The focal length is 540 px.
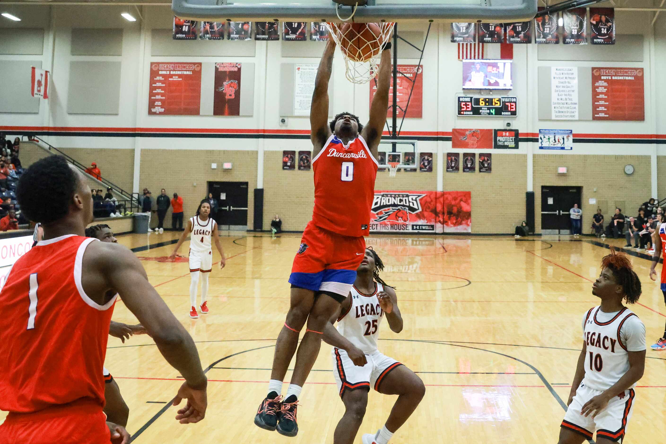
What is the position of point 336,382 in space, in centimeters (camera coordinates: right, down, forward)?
(3, 132, 443)

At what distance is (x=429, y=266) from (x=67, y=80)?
17.4 m

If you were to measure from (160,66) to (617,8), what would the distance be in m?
17.4

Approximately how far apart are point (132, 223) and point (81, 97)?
5.92 metres

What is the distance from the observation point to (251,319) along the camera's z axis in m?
7.62

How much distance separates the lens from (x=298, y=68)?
71.7ft

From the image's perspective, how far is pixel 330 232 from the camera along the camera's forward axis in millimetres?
3258

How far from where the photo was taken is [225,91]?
22.0 meters

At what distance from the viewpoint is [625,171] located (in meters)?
21.5

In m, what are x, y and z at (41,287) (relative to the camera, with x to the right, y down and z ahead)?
(-0.87, 0.19, 1.61)

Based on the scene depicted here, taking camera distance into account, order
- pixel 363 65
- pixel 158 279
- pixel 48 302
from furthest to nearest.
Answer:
1. pixel 158 279
2. pixel 363 65
3. pixel 48 302

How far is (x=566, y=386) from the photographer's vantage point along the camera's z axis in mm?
4934

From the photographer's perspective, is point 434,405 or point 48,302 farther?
point 434,405

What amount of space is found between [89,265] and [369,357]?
2408mm

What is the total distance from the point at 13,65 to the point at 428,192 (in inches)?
695

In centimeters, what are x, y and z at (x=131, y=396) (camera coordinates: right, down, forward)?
(-172, 149, 461)

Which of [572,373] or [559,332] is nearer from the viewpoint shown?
[572,373]

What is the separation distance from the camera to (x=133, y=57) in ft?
72.8

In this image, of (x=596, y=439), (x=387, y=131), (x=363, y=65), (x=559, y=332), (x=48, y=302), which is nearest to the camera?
(x=48, y=302)

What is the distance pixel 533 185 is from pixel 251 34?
12.8 m

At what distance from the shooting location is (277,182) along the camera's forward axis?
22.2m

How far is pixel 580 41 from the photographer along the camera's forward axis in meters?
18.1
